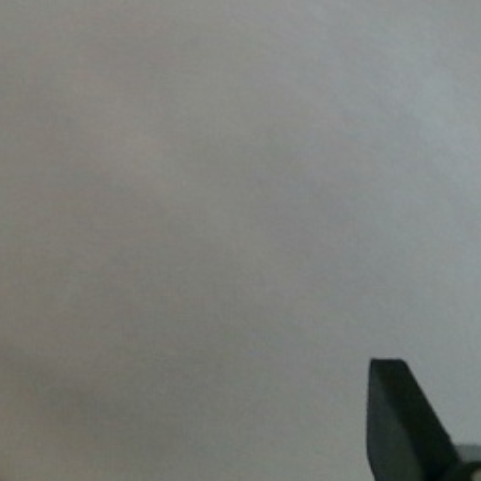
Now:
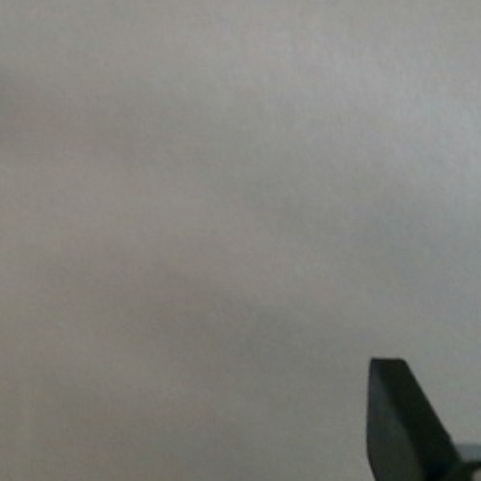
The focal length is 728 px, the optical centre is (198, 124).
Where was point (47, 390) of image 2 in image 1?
[96, 270]
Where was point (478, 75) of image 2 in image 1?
out of view
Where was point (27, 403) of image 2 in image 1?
[77, 273]
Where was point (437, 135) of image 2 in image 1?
[480, 206]
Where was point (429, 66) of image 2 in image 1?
out of view
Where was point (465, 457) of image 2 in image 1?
on the gripper
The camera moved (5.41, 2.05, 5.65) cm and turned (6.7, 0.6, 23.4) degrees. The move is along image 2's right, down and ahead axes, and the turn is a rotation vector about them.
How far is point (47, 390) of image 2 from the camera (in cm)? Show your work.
Match in image 1: (96, 270)
Lens distortion: small
Corrected for the turn = (96, 270) rotated by (-6.7, -0.6, -23.4) degrees = (171, 391)
Disparity in x = 171 - 47 = 124 px
Pixels from centre = 171 - 198 = -27 px
Depth = (focal length * move right - pixels from centre * move ahead) / disparity = (728 * 5.41 - (-27) * 5.65) / 124 = (3938.48 - (-152.55)) / 124 = 4091.03 / 124 = 33.0 cm
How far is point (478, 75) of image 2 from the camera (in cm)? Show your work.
Match in image 1: out of view, so can't triangulate
Depth: about 33.9 cm
